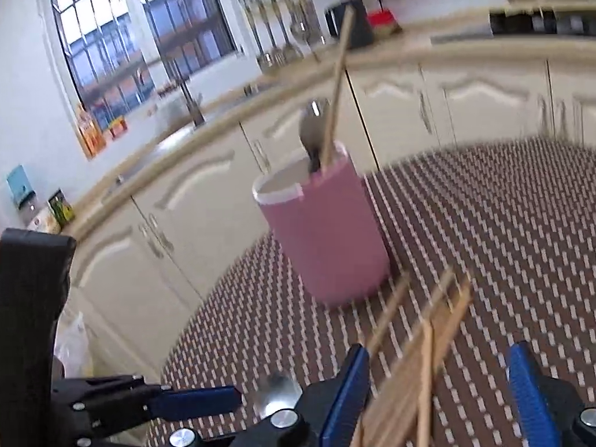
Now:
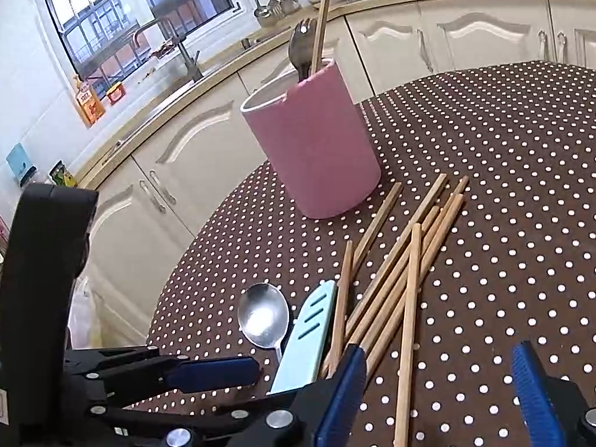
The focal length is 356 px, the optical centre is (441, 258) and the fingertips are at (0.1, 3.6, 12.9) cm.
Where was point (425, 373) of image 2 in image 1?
out of view
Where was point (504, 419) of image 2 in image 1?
out of view
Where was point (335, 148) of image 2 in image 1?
[348, 242]
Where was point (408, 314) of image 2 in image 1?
[422, 412]
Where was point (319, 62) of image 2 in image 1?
[331, 151]
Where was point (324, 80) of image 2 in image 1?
[339, 177]
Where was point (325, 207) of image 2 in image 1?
[335, 292]
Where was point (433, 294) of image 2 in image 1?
[445, 395]
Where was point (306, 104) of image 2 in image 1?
[321, 199]
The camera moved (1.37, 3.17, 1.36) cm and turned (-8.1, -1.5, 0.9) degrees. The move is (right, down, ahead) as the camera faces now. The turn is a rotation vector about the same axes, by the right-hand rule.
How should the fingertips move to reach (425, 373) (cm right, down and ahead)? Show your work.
Same point in image 1: out of view, so can't triangulate
Depth by eye: about 17.4 cm
Right of the camera: about -0.8 cm
Down from the camera: about 5.8 cm
Offset = (right, down, depth) - fingertips = (-0.8, 5.8, 17.4) - (0.1, 3.6, 12.9) = (-0.9, 2.2, 4.5) cm
Between the fingers? no
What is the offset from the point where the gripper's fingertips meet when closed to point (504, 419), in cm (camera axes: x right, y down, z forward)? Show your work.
Same point in image 1: out of view, so can't triangulate
Depth by eye: about 15.0 cm
Right of the camera: about 2.9 cm
Down from the camera: about 7.4 cm
Offset = (right, down, depth) - fingertips = (2.9, 7.4, 15.0) - (0.1, 3.6, 12.9) = (2.8, 3.8, 2.1) cm
Between the fingers? no
